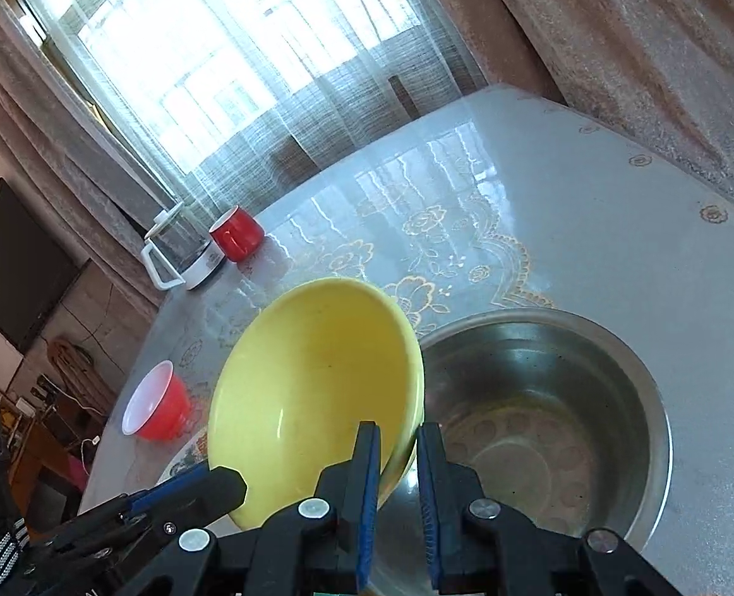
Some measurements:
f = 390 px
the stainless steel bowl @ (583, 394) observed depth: 17.4 cm
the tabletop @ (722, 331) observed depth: 16.2 cm
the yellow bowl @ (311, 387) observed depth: 19.0 cm
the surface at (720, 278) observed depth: 18.4 cm
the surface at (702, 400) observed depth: 14.8 cm
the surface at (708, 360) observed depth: 15.9 cm
